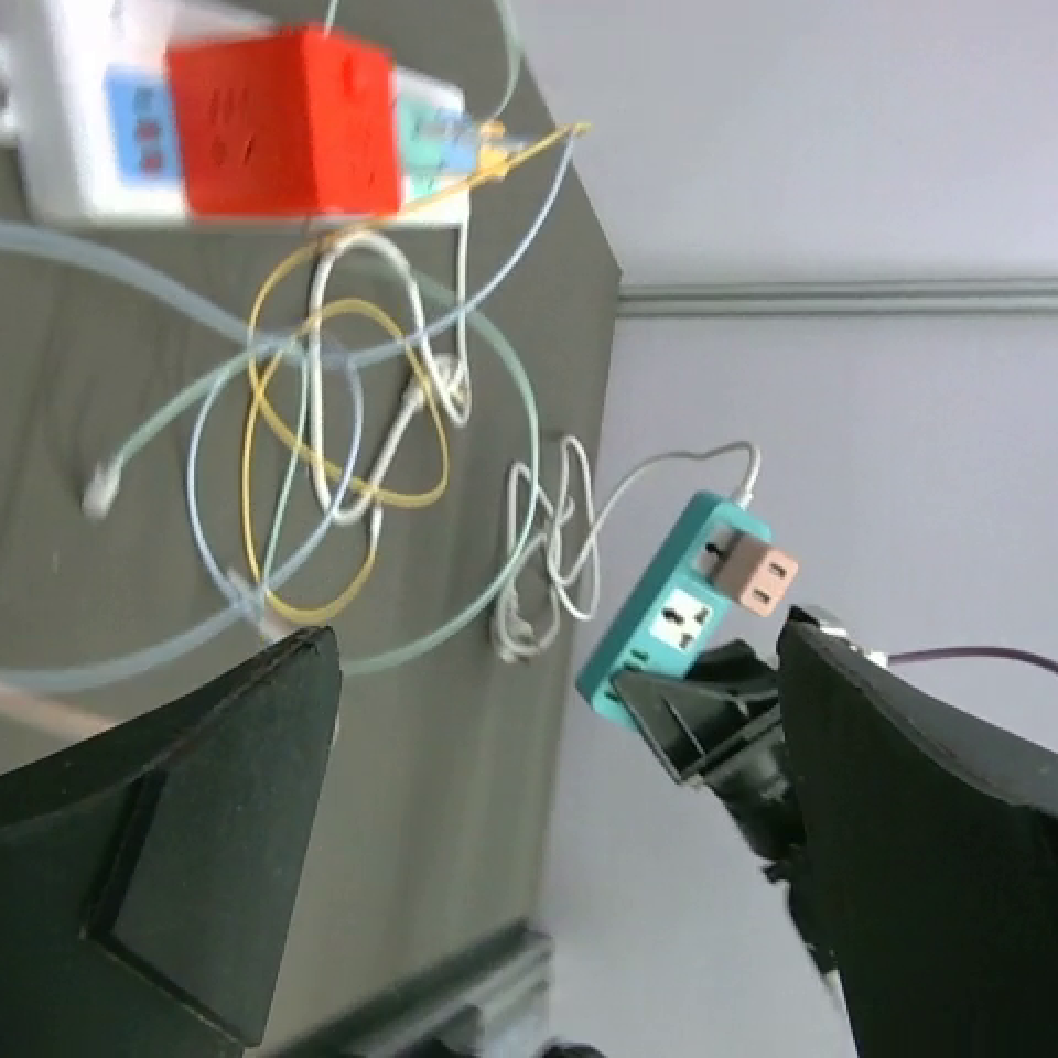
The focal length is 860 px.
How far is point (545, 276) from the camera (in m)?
0.758
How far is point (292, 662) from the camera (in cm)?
12.4
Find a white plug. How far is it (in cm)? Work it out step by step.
Pixel: (100, 494)
Edge pixels: (90, 516), (113, 463)
Apparent span = √((113 - 90)² + (516 - 463)²) = 58 px
Physical span ≈ 2.2 cm
Distance from the camera = focal length × physical span / apparent span = 860 × 2.2 / 58 = 32.6 cm
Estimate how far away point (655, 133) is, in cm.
76.4
